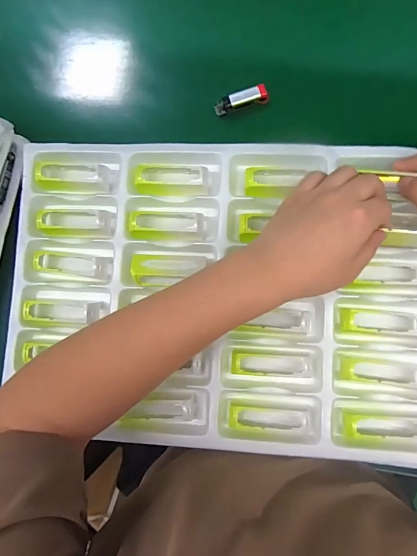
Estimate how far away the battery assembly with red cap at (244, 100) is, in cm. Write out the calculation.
Opposite edges: (214, 110), (268, 92)
Actual size ≈ 7.4 cm
Apparent size = √((268 - 214)² + (110 - 92)²) = 57 px
Focal length ≈ 360 px
Distance from the camera = focal length · actual size / apparent size = 360 · 7.4 / 57 = 46.7 cm
